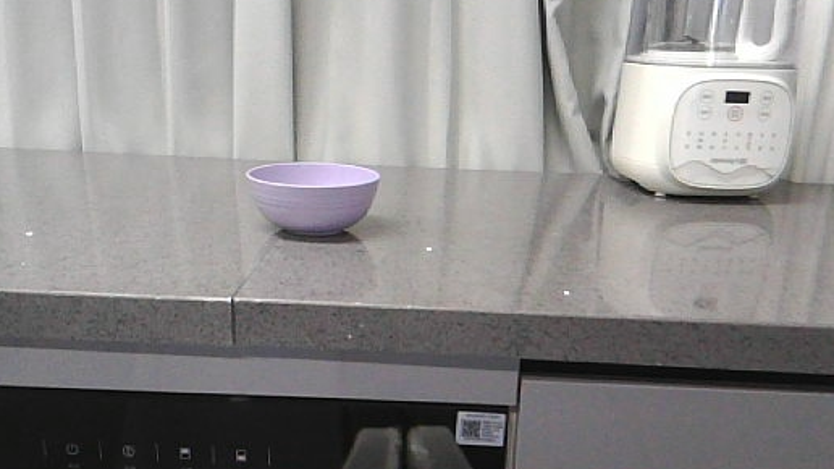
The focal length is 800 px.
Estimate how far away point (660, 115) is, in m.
1.005
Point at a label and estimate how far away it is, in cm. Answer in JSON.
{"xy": [480, 429], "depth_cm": 66.4}
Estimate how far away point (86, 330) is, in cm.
62.8
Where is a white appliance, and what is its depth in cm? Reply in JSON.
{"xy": [707, 81], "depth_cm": 96.8}
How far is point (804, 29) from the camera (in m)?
1.139
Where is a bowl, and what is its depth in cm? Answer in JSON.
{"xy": [307, 198], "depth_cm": 75.5}
